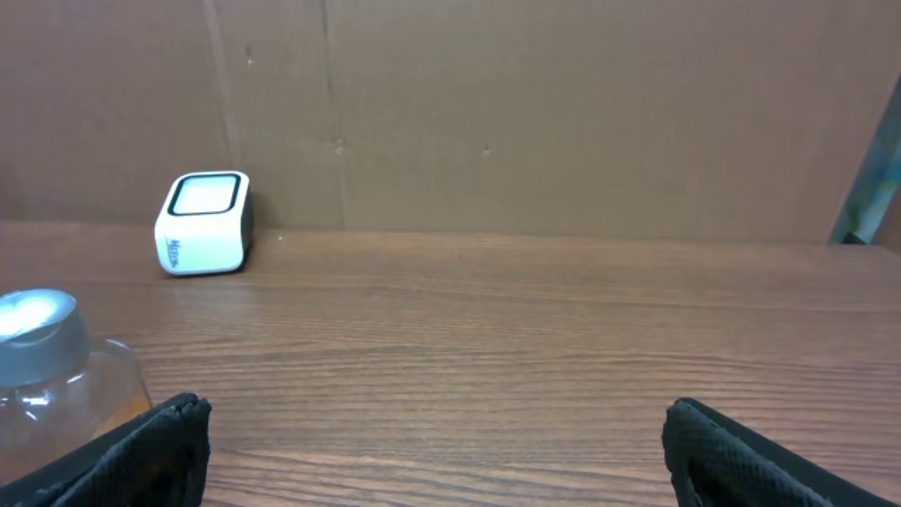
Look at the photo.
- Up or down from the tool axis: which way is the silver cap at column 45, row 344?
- The gripper should go down.
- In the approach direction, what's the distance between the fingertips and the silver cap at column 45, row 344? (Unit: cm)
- 6.4cm or so.
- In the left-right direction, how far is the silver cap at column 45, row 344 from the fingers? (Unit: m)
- That's 0.147m to the left.
